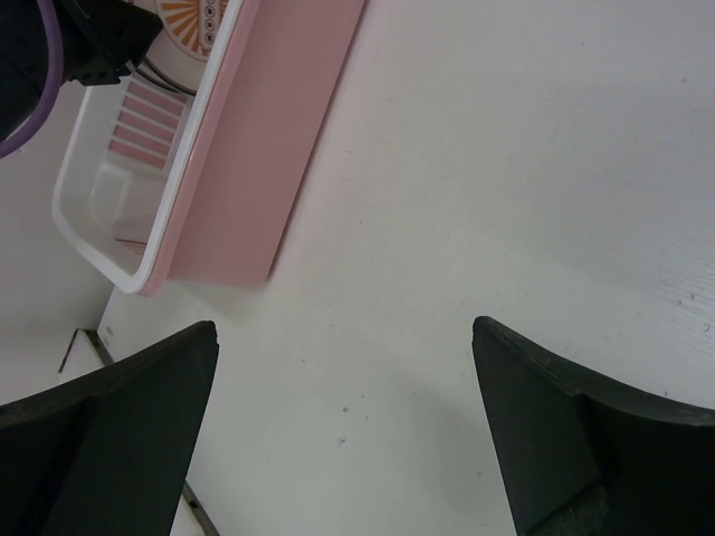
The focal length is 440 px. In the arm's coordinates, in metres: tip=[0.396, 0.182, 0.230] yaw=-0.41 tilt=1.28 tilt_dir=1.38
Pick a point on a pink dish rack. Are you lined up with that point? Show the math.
Pink dish rack: at (177, 187)
Where the gripper would land, going straight down: (530, 373)
Offset right in the picture ≈ -0.212 m
Offset up in the picture ≈ 0.151 m
Picture right, in the arm's axes = (cos(yaw), sin(yaw)) = (cos(-0.41), sin(-0.41)) = (0.917, -0.399)
Picture up, in the arm's axes = (-sin(yaw), cos(yaw)) = (0.399, 0.917)
Move = offset right * picture right + offset up * picture up = -0.212 * (0.917, -0.399) + 0.151 * (0.399, 0.917) = (-0.134, 0.223) m
Target = tip + move = (0.396, 0.182) + (-0.134, 0.223) = (0.262, 0.405) m
Length of the move = sqrt((-0.134)^2 + 0.223^2) = 0.260 m
Lined up (within 0.02 m)? 0.260 >= 0.02, so no
